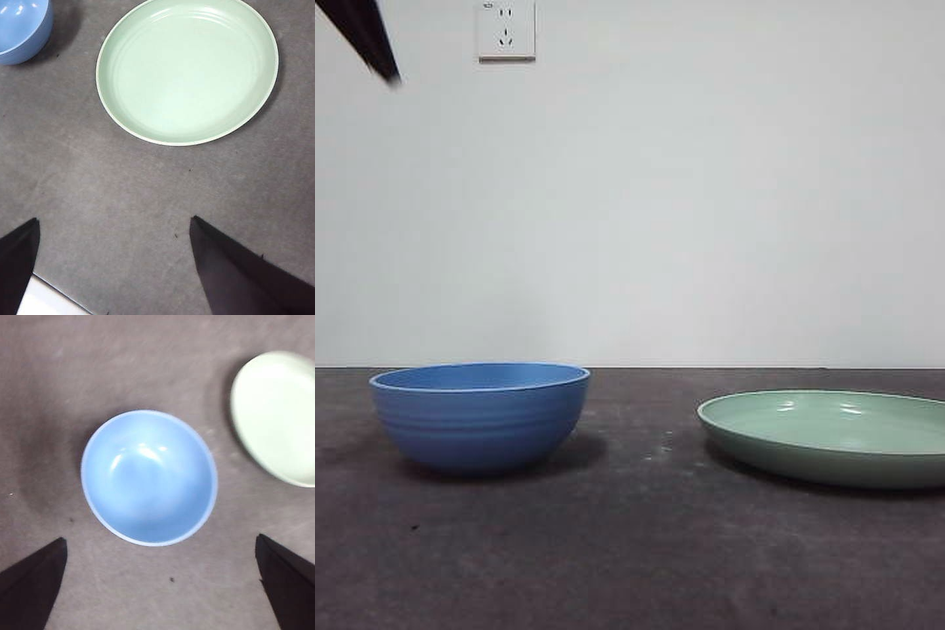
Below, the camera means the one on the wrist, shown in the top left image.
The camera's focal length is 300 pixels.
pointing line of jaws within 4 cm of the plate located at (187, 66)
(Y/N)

N

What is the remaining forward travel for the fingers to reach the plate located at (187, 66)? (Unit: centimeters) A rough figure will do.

27 cm

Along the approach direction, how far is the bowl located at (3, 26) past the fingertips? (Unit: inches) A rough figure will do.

15 in

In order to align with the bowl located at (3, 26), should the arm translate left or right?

left

